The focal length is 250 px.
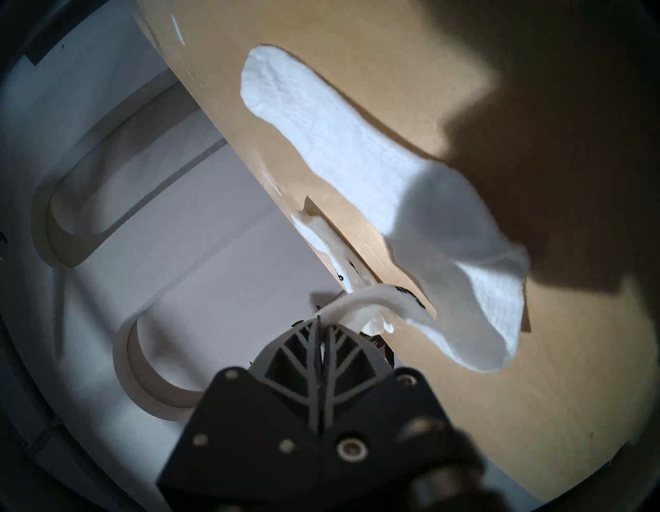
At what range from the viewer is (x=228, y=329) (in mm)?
1715

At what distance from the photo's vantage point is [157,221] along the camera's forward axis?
149.0 centimetres

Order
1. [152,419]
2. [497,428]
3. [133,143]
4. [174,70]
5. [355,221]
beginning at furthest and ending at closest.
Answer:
[133,143] > [152,419] > [174,70] > [497,428] > [355,221]

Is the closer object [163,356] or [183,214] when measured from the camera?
[183,214]

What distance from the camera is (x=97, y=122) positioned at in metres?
1.425

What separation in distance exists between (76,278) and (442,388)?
2.106 meters

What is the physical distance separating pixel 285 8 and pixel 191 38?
0.202 m

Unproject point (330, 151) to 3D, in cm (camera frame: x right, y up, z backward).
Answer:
(0.3, 5.3, -12.6)

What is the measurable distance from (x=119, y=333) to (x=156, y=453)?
88.4 centimetres

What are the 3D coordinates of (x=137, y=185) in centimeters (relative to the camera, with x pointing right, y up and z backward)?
(-135.4, 49.4, -164.6)

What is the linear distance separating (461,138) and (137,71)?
236.0 centimetres

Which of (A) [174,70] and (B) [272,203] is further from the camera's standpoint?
(B) [272,203]

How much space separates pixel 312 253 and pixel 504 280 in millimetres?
1743

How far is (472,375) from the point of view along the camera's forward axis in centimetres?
19.1

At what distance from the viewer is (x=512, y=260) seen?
78mm

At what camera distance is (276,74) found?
120 mm

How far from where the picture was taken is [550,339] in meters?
0.087

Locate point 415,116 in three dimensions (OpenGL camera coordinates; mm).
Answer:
(29, 45, -77)

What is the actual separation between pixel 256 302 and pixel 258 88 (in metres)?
1.734

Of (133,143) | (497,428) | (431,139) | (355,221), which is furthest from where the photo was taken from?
(133,143)

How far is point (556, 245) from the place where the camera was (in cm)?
6.2

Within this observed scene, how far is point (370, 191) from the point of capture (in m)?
0.118
